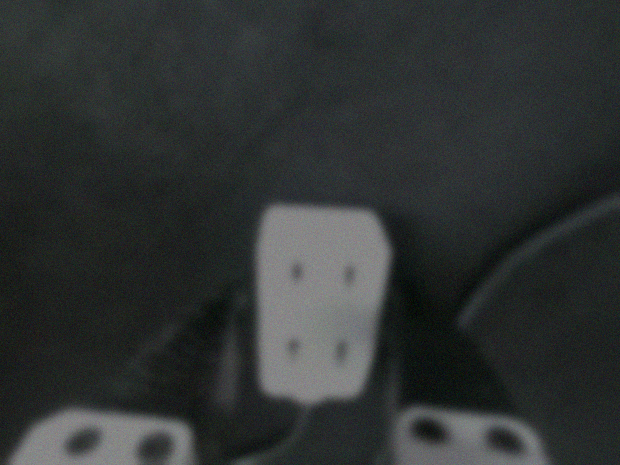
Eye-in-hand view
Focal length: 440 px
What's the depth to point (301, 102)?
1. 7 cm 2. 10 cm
2
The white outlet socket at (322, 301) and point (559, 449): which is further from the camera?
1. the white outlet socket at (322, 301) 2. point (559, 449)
2
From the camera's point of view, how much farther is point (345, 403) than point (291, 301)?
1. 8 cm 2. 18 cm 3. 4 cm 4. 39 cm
3
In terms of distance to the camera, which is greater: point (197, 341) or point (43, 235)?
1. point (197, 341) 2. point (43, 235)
2
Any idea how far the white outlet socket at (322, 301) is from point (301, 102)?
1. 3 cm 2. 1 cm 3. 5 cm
3
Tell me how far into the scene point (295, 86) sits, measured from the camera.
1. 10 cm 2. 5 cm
1
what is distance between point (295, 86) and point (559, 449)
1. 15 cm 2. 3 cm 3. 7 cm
1
